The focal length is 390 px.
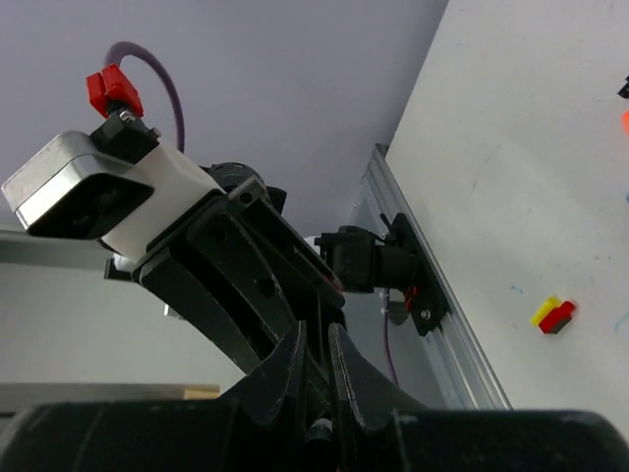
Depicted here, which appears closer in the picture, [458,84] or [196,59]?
[458,84]

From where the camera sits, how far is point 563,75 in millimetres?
362

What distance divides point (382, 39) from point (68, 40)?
0.485 meters

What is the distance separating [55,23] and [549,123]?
66.8 centimetres

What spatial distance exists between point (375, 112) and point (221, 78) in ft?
0.923

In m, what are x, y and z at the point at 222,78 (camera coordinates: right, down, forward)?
(-0.166, -0.273, 0.640)

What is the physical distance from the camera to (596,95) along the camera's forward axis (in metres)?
0.327

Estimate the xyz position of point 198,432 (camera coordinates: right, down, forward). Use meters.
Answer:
(-0.012, 0.018, 0.036)

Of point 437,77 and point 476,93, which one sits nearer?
point 476,93

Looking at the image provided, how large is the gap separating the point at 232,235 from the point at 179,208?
1.35 inches

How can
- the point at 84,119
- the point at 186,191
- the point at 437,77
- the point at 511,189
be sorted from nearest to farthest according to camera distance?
the point at 186,191 → the point at 511,189 → the point at 437,77 → the point at 84,119

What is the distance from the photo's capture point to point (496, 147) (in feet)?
1.452

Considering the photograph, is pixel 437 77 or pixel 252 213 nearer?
pixel 252 213

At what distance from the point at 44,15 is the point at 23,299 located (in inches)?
38.72

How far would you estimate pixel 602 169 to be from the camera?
1.032ft

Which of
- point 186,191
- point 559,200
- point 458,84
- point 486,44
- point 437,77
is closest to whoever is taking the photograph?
point 186,191

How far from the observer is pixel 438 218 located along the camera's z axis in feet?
1.782

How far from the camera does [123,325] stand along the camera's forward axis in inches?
47.99

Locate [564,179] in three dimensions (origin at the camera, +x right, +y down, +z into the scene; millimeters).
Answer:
(221, -57, 349)

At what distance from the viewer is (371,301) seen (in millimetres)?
729

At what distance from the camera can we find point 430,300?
52.0cm

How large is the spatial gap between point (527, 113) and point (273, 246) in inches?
13.41

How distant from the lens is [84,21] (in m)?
0.559
